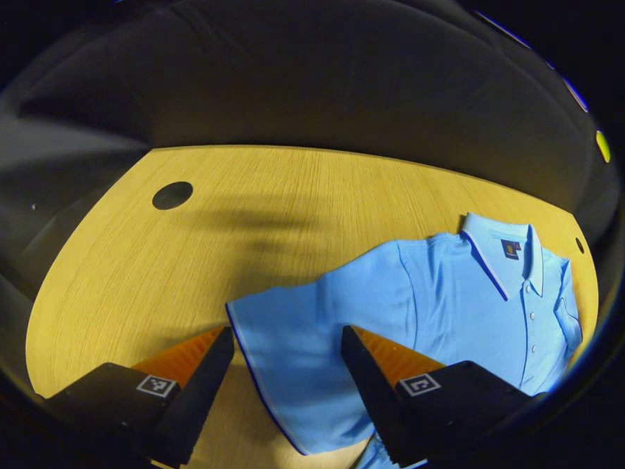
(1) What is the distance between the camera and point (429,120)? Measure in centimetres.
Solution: around 20.9 centimetres
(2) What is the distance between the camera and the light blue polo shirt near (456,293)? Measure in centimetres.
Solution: around 15.8 centimetres
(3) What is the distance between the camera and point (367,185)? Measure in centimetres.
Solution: around 24.1 centimetres
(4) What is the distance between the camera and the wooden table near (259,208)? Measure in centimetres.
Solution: around 20.9 centimetres
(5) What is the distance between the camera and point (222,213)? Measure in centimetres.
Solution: around 20.3 centimetres
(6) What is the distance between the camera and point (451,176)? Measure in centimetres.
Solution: around 27.5 centimetres
